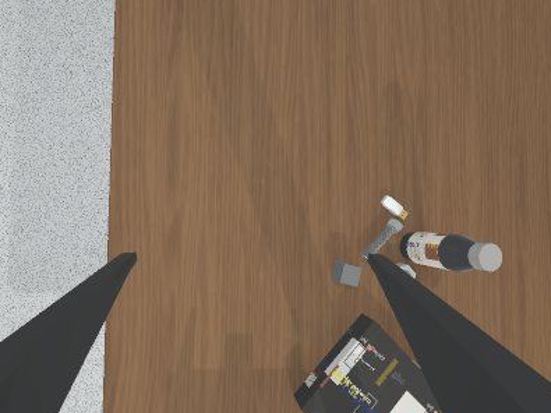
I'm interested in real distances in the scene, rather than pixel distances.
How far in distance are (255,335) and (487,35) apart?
1.918 feet

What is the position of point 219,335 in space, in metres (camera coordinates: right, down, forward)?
(-0.073, 0.165, 0.363)

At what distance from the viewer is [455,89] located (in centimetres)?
46.9

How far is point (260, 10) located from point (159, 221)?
0.314m

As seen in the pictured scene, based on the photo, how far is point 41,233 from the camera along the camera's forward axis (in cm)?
107.0

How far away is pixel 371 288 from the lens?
419 mm

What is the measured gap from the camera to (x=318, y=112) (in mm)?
410

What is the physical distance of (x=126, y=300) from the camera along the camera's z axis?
1.104ft

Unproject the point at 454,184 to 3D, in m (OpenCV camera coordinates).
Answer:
(0.271, -0.033, 0.461)

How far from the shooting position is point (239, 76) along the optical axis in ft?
1.257

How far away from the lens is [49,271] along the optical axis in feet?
3.518

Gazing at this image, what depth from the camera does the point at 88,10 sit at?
1147 mm
